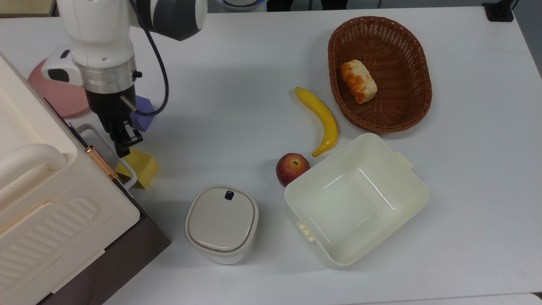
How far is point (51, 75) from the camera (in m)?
0.55
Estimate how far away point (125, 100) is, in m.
0.59
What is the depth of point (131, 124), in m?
0.63
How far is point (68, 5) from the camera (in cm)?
46.0
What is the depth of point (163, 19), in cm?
54.3
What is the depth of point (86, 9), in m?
0.46
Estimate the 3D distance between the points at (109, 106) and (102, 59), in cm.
9.0
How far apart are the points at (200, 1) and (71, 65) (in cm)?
20.6
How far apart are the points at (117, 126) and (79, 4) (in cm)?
22.4
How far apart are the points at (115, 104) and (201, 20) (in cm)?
18.7
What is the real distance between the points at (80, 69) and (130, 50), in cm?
7.3
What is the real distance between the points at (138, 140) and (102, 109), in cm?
7.7
